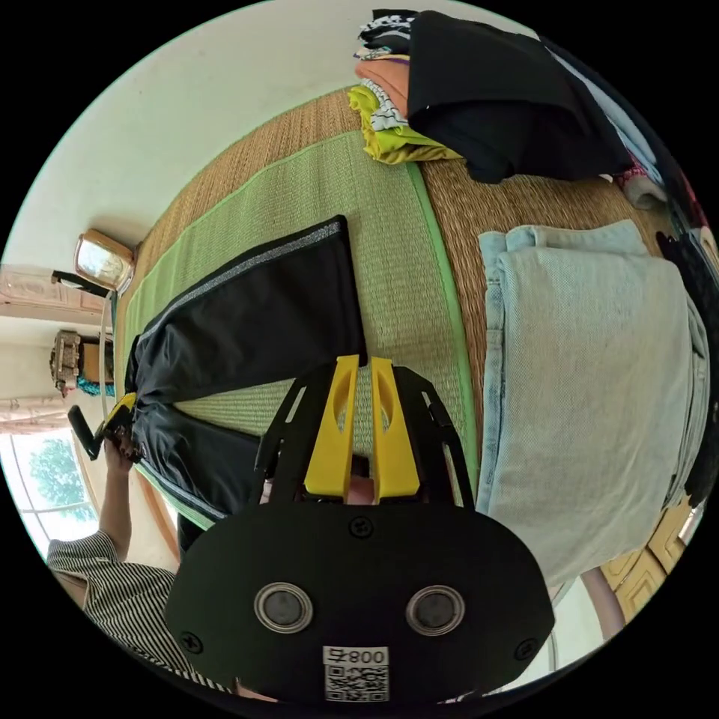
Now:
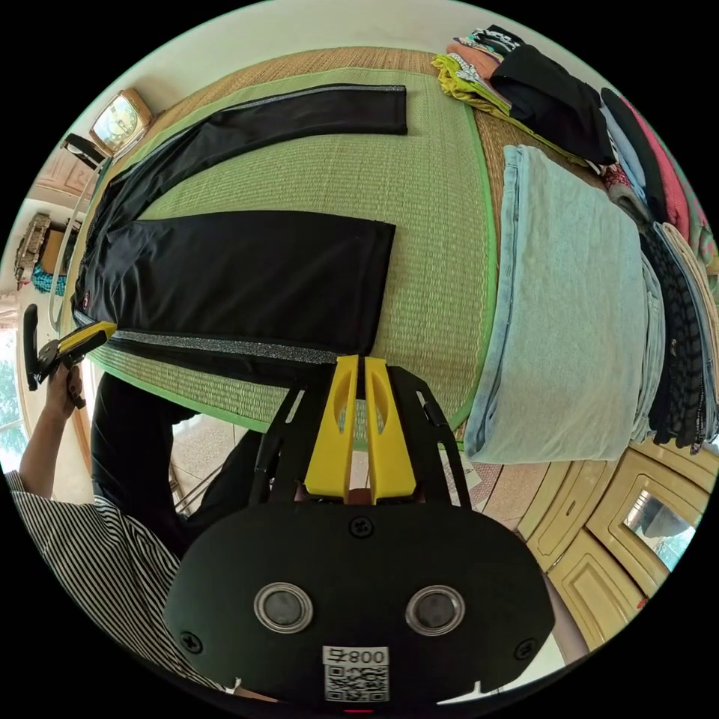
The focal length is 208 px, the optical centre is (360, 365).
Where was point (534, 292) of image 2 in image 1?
[512, 507]
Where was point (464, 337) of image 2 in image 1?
hidden
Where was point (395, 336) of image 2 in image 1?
hidden
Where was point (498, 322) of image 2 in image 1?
hidden
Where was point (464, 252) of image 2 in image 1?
hidden
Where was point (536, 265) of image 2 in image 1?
[520, 476]
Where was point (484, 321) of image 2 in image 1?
hidden
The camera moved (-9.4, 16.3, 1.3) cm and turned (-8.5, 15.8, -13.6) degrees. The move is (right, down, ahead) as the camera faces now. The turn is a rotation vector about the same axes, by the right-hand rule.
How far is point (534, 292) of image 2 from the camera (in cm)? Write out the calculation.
Same point in image 1: (512, 507)
Lens distortion: too large to triangulate
Depth by eye: about 13.2 cm
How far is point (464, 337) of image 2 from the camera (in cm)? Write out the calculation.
Same point in image 1: hidden, so can't triangulate
Depth by eye: about 16.4 cm
